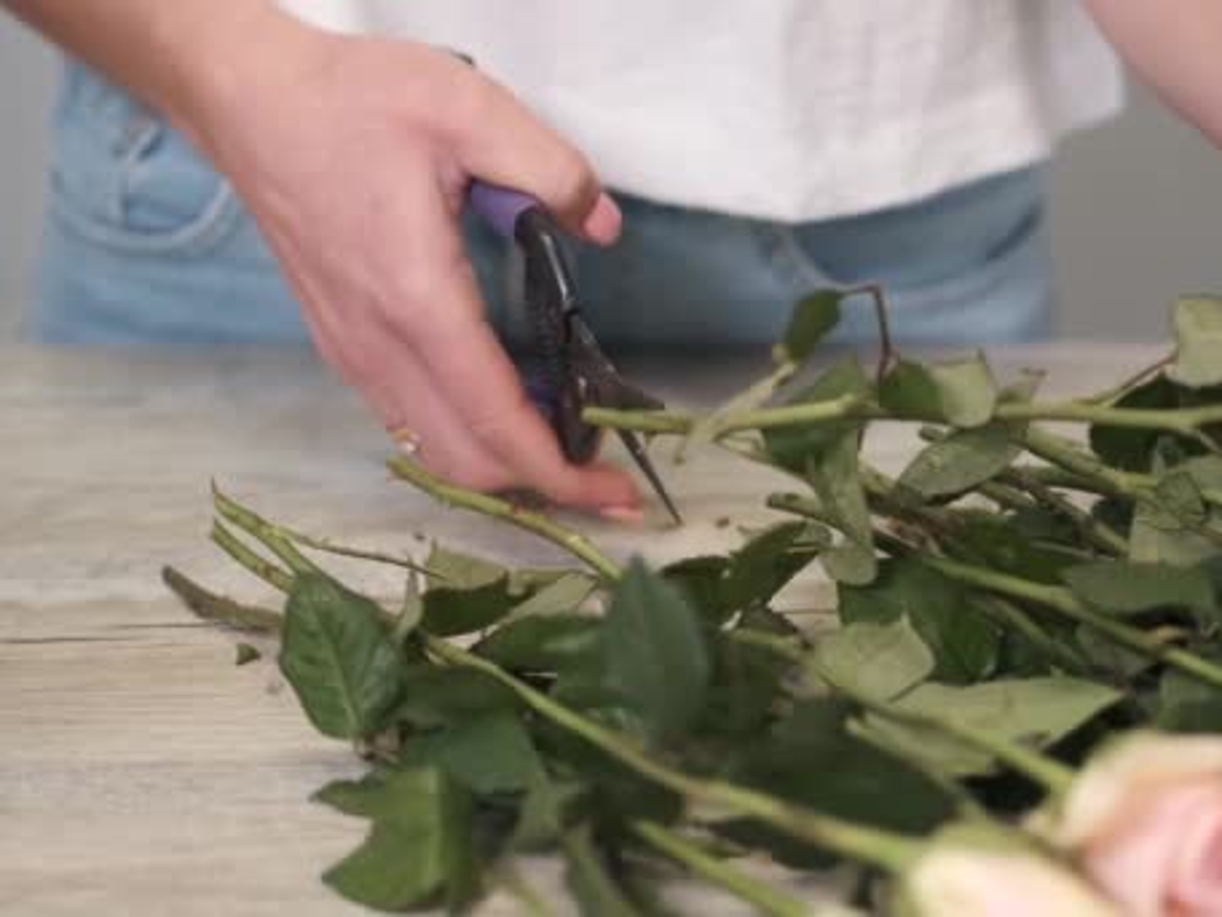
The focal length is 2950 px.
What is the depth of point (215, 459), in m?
1.258
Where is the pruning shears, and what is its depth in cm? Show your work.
Pixel: (564, 336)
Edges: (497, 186), (676, 521)
Size in pixels = √((676 − 497)² + (521 − 186)²) = 380 px
Real size ≈ 14.0 cm
Depth = focal length × real size / size in pixels = 2950 × 14.0 / 380 = 108.7 cm
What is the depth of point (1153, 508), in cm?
89.6
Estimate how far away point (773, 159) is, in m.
1.383
